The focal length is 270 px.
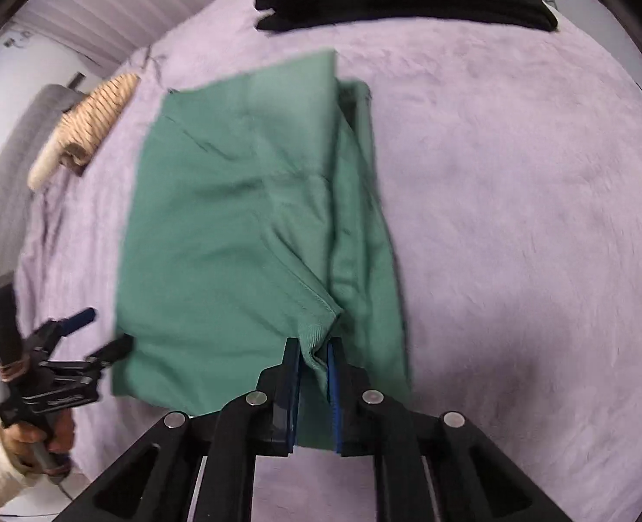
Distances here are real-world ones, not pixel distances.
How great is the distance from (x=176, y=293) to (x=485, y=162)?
9.63 inches

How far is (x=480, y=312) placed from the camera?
0.431 ft

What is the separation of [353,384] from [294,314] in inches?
2.82

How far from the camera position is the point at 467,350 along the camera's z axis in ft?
0.421

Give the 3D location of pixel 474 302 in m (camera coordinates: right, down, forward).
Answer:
(0.088, 0.022, 0.134)

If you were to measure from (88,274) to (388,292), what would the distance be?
510 mm

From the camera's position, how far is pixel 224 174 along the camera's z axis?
18.9 cm

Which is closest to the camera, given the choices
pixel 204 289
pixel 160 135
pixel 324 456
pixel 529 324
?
pixel 529 324

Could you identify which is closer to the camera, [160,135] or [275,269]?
[275,269]

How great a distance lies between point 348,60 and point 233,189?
0.183m

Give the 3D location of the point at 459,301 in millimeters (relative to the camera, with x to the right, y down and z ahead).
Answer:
(80, 22, 139)

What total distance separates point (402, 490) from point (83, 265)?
59.4 centimetres

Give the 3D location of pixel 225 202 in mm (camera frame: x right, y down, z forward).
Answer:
(-70, -44, 187)

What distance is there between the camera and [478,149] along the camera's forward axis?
0.153 metres

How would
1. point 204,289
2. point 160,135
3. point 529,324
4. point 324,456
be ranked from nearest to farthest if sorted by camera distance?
point 529,324 → point 324,456 → point 204,289 → point 160,135

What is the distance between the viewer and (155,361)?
0.183 metres

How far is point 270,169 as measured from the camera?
6.90 inches

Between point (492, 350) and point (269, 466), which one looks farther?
point (269, 466)

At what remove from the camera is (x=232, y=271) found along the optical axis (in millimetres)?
174

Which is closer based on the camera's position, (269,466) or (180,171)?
(269,466)

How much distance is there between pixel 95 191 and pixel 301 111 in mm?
565

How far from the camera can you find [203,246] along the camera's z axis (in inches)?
7.30

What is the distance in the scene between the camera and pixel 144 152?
0.749 feet
